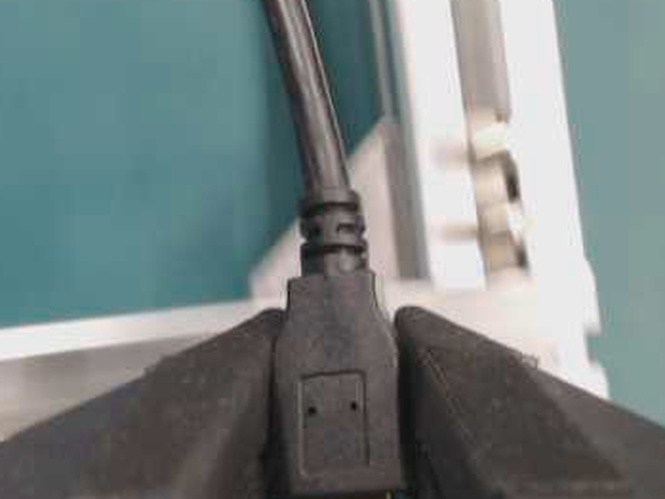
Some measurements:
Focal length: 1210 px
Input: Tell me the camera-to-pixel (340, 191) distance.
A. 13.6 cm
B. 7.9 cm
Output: A
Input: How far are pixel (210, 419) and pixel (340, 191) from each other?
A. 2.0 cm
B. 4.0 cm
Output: B
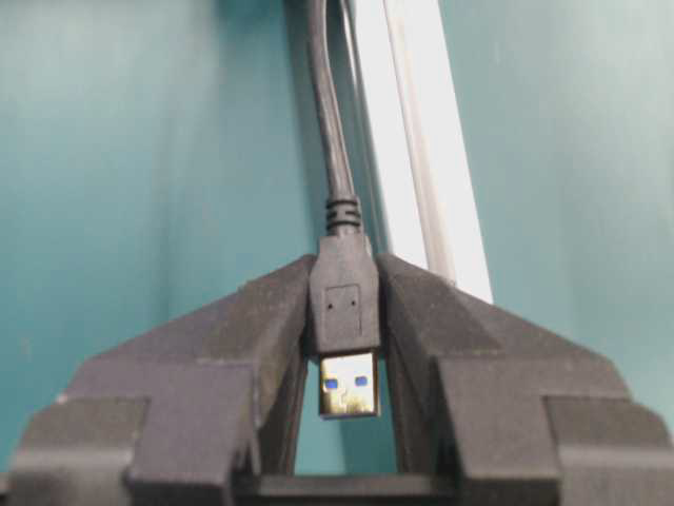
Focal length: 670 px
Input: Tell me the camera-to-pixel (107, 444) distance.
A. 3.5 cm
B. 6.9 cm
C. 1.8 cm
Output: B
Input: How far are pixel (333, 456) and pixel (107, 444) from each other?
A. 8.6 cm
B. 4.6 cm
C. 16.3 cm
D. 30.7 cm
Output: C
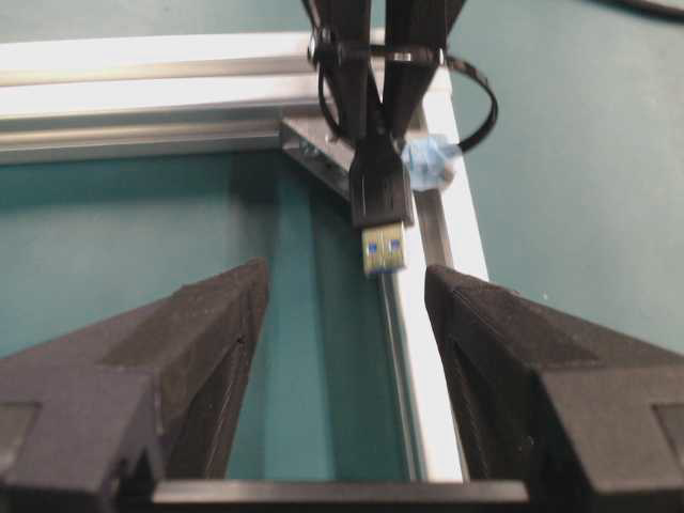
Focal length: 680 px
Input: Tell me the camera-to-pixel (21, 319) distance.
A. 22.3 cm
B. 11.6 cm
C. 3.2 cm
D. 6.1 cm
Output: A
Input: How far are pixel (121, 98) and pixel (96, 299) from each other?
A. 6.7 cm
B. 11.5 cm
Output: A
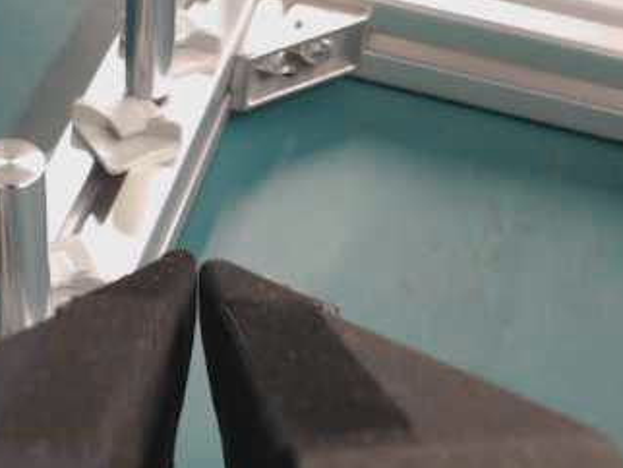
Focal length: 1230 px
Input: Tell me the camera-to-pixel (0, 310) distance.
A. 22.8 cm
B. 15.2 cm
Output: A
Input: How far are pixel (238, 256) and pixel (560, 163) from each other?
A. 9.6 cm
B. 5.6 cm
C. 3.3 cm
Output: A
